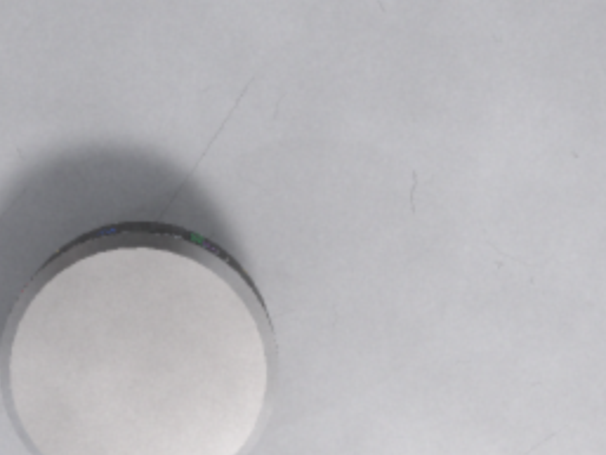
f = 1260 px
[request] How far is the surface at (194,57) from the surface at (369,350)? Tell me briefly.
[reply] It comes to 4.3 inches.
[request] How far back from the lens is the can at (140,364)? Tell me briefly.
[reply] That's 14.6 inches.
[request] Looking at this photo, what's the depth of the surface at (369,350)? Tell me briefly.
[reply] The surface at (369,350) sits about 16.2 inches away.
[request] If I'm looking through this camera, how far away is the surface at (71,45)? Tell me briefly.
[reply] About 15.4 inches.
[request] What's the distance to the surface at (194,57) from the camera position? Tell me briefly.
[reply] It's about 15.6 inches away.
